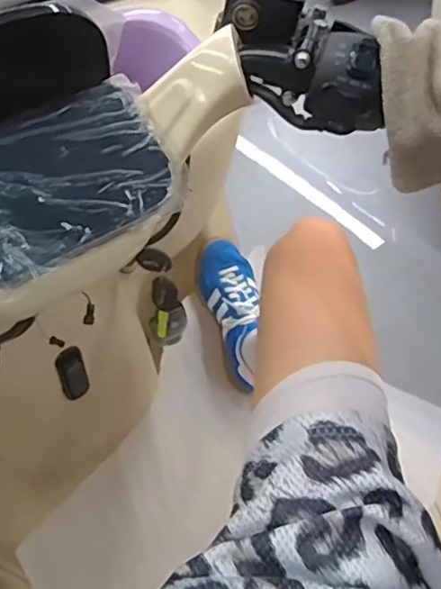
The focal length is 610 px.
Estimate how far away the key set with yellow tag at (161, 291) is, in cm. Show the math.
Opposite edges: (150, 247), (174, 343)
Real size: about 10.8 cm
Apparent size = sqrt((174 - 150)^2 + (343 - 247)^2) = 99 px
Depth = focal length * real size / apparent size = 610 * 10.8 / 99 = 66.5 cm
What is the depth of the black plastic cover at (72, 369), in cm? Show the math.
Opposite edges: (64, 348), (79, 398)
Real size: about 5.6 cm
Apparent size = sqrt((79 - 64)^2 + (398 - 348)^2) = 52 px
Depth = focal length * real size / apparent size = 610 * 5.6 / 52 = 65.7 cm
